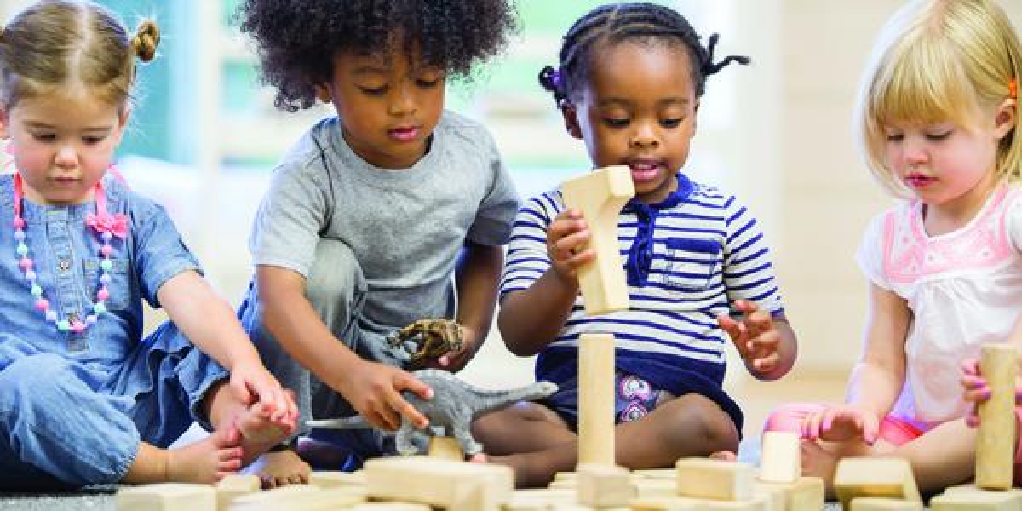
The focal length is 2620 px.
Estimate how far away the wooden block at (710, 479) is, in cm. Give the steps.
Edge pixels: (676, 476), (754, 482)
Physical size ≈ 5.9 cm
Size in pixels = √((754 - 676)² + (482 - 476)²) = 78 px
Depth = focal length · physical size / size in pixels = 2620 · 5.9 / 78 = 198.2 cm
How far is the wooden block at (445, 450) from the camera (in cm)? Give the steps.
Edge pixels: (427, 449), (464, 454)
Physical size ≈ 3.1 cm
Size in pixels = √((464 - 427)² + (454 - 449)²) = 37 px
Depth = focal length · physical size / size in pixels = 2620 · 3.1 / 37 = 219.5 cm
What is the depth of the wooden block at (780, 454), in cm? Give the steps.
Edge pixels: (780, 431), (780, 483)
Physical size ≈ 4.2 cm
Size in pixels = 483 - 431 = 52 px
Depth = focal length · physical size / size in pixels = 2620 · 4.2 / 52 = 211.6 cm
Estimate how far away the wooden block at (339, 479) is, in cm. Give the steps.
Edge pixels: (308, 479), (365, 479)
Physical size ≈ 4.5 cm
Size in pixels = 365 - 308 = 57 px
Depth = focal length · physical size / size in pixels = 2620 · 4.5 / 57 = 206.8 cm
